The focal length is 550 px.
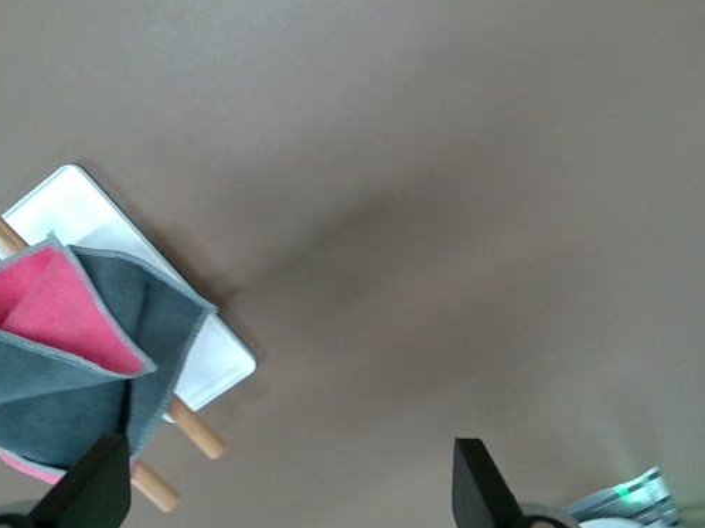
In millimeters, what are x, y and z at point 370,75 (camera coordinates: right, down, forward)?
(14, -150, 431)

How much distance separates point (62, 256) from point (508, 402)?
423 mm

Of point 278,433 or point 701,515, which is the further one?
point 701,515

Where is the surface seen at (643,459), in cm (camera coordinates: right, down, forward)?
(30.4, 20.4, 59.3)

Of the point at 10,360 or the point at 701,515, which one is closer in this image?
the point at 10,360

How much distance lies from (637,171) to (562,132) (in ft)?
0.26

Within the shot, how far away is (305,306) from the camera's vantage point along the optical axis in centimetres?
49.8

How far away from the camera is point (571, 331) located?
53.0 cm

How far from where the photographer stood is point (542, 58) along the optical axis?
438 millimetres

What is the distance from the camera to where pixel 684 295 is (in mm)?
526

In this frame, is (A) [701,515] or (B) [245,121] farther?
(A) [701,515]

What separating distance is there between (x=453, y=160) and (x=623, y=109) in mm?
146

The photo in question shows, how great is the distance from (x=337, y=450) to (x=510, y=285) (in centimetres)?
23.6

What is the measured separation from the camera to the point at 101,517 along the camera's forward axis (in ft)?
0.43

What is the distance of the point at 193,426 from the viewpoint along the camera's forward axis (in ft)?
1.34

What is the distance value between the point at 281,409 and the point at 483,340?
0.20m

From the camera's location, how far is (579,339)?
53.4cm

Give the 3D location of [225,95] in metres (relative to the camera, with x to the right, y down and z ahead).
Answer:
(-0.101, -0.134, 0.427)

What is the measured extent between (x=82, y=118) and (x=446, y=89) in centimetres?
29.2

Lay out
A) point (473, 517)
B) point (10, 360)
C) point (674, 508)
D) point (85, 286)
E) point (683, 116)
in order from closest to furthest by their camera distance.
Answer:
point (473, 517)
point (10, 360)
point (85, 286)
point (683, 116)
point (674, 508)

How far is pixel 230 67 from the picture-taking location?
0.42m

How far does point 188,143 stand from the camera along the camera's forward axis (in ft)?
1.44

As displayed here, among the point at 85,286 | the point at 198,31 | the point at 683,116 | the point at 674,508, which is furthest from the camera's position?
the point at 674,508
